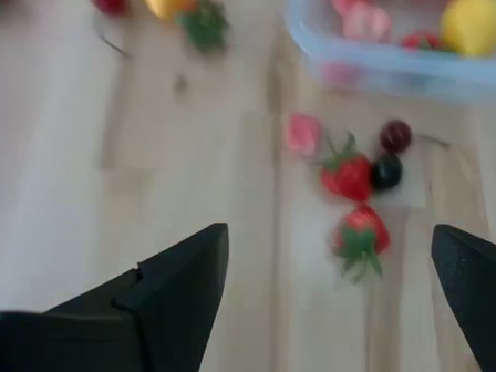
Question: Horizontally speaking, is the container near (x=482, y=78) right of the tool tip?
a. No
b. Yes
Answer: b

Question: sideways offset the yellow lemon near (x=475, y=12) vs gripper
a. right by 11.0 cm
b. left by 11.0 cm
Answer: a

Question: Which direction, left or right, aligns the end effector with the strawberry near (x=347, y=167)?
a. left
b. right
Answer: b

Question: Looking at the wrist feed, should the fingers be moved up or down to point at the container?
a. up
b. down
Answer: a

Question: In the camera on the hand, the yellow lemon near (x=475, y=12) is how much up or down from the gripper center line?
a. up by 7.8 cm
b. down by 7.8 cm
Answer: a

